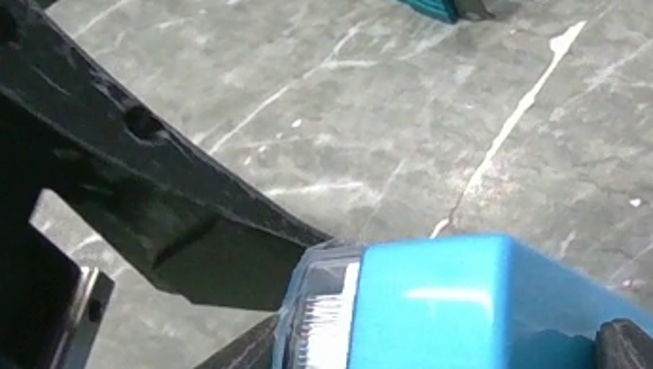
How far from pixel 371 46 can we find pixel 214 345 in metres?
0.165

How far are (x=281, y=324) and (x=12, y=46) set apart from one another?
0.076 meters

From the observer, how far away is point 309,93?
1.393 ft

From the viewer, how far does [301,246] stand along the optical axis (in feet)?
0.610

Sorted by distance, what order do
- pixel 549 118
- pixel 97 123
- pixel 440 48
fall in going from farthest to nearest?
pixel 440 48 → pixel 549 118 → pixel 97 123

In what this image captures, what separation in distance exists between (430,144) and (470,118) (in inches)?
0.87

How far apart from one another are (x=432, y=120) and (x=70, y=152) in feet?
0.766

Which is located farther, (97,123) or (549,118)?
(549,118)

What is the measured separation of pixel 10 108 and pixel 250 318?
223mm

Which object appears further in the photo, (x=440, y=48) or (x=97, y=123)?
(x=440, y=48)

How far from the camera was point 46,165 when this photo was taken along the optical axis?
0.183m

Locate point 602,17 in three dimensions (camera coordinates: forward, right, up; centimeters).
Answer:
(37.0, 12.8, 7.8)

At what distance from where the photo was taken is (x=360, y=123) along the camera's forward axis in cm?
40.1

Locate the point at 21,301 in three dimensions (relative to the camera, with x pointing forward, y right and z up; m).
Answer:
(0.209, -0.070, -0.028)

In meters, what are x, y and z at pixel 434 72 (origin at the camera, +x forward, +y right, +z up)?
(0.397, 0.053, 0.054)

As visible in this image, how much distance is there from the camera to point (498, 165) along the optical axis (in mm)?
357

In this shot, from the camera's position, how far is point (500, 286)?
121 millimetres

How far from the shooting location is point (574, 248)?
32.3 cm

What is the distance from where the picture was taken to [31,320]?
212mm

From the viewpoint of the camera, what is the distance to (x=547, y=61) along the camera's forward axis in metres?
0.372

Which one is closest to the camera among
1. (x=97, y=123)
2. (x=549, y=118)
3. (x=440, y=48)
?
(x=97, y=123)
